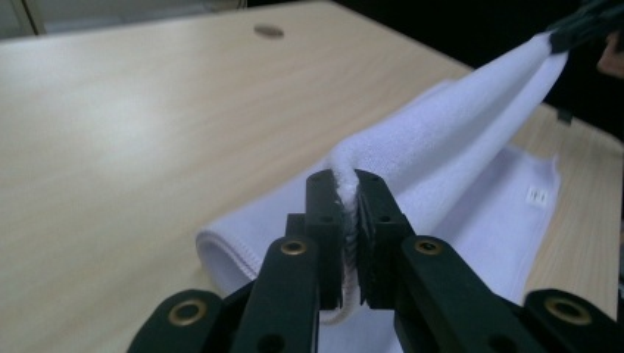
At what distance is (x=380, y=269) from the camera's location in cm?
7.7

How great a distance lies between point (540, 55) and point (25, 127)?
0.450 metres

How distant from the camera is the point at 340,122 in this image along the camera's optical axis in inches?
14.42

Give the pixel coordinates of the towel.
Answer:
(440, 140)

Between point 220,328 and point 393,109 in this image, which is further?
point 393,109

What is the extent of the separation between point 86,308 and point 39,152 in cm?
14.5

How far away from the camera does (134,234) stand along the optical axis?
216mm

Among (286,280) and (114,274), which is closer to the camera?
(286,280)

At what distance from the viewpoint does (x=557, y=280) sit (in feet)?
0.867

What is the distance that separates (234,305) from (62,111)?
1.037 ft

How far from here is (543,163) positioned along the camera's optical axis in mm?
393

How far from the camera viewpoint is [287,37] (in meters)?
0.506

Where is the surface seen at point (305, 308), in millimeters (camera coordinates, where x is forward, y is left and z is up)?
(54, 1, -22)

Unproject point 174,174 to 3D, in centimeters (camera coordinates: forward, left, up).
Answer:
(26.1, 11.2, 0.1)

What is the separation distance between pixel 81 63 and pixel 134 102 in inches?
3.64

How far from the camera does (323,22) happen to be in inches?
23.18

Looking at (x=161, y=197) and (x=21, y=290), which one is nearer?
(x=21, y=290)

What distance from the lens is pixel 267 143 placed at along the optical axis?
0.312 meters
